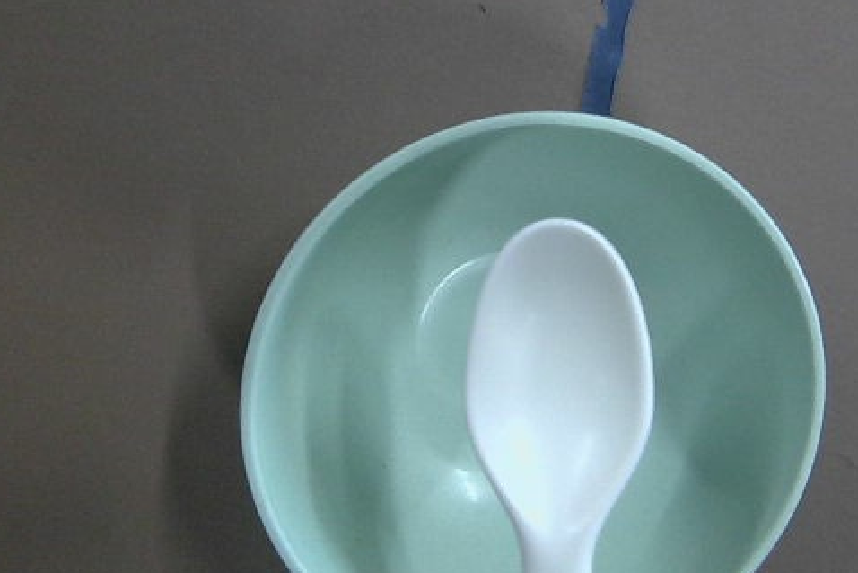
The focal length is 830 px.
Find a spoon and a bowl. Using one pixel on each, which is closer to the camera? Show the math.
Spoon: pixel (559, 388), depth ≈ 16.4 cm
Bowl: pixel (354, 408), depth ≈ 22.0 cm
Comparison: 16.4 < 22.0
Answer: spoon
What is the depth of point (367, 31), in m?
0.228
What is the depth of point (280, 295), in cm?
17.7
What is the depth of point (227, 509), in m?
0.239
